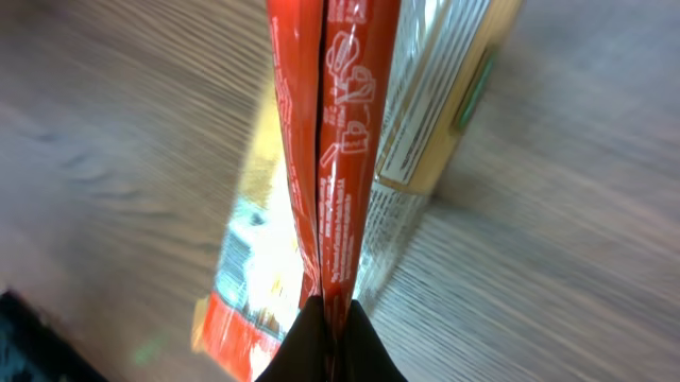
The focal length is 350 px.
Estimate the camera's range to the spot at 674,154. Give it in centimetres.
11.7
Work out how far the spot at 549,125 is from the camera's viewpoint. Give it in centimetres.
12.9
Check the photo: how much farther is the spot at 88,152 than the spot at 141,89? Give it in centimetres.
3.6
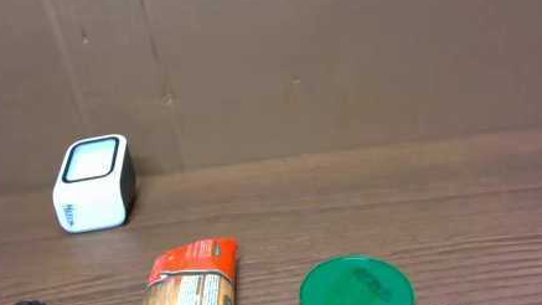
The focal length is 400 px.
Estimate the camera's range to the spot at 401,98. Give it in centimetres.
60.1
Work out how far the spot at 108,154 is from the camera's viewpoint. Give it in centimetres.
53.3
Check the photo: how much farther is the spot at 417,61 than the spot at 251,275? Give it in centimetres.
19.0
